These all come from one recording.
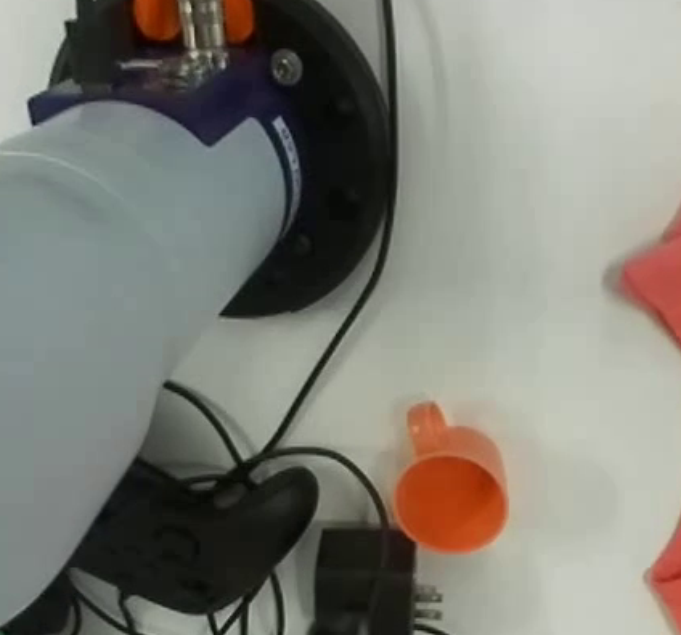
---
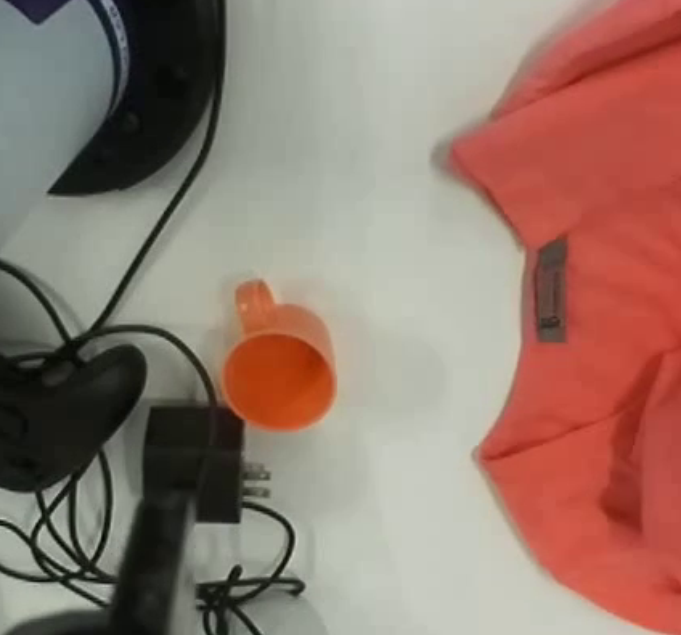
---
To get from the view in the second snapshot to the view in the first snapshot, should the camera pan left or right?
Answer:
left
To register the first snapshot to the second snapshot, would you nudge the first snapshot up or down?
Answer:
up
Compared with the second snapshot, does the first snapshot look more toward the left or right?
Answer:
left
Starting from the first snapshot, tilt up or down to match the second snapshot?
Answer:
down
